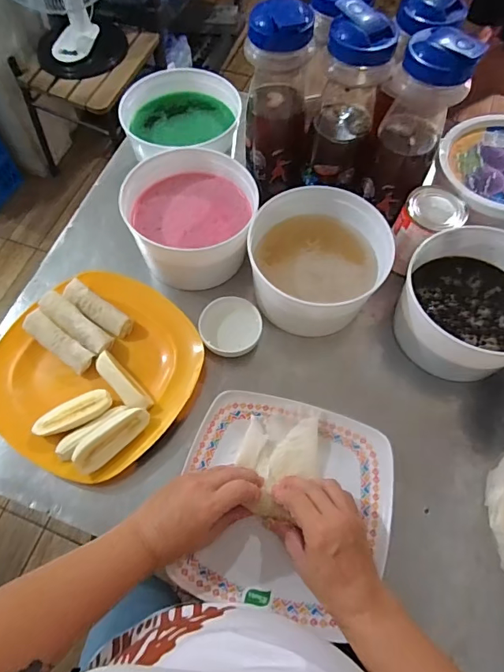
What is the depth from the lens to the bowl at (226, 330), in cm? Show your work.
Opposite edges: (197, 326), (263, 326)
Physical size parallel to the image plane ≈ 8.3 cm
Apparent size = 263 − 197 = 66 px
Focal length ≈ 440 px
Depth = focal length × physical size / apparent size = 440 × 8.3 / 66 = 55.3 cm
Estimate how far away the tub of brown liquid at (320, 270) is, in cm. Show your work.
Opposite edges: (319, 185), (319, 337)
Physical size parallel to the image plane ≈ 19.3 cm
Apparent size = 337 − 185 = 152 px
Depth = focal length × physical size / apparent size = 440 × 19.3 / 152 = 55.9 cm
